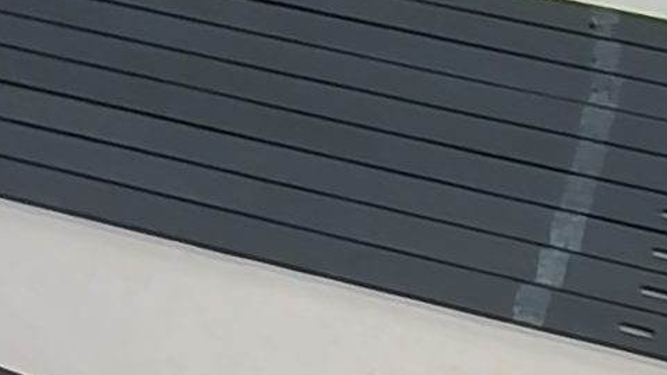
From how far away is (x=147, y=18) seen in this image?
1.296ft

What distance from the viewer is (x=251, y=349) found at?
0.322 meters

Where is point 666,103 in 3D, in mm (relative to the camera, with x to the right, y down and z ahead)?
(135, -34, 352)

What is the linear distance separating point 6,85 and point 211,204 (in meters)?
0.109

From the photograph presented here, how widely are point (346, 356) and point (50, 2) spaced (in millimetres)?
213

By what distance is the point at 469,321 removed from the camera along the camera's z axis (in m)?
0.322

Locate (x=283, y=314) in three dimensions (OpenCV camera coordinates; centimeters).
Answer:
(-1.8, 4.7, 32.8)

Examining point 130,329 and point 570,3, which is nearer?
point 130,329

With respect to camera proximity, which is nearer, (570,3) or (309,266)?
(309,266)

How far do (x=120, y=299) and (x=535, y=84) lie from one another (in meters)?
0.185

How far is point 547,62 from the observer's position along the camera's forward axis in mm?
366

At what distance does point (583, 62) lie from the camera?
362 mm

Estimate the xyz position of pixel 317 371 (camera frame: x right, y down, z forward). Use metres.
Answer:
(-0.005, 0.065, 0.318)

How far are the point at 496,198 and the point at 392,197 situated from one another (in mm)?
41

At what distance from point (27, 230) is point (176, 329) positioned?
7.3 centimetres

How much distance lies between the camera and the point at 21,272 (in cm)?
33.7

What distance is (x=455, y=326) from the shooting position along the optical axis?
32.2 cm

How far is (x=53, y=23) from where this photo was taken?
39.8 cm

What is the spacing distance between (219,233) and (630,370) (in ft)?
0.526

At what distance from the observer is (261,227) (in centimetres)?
34.8
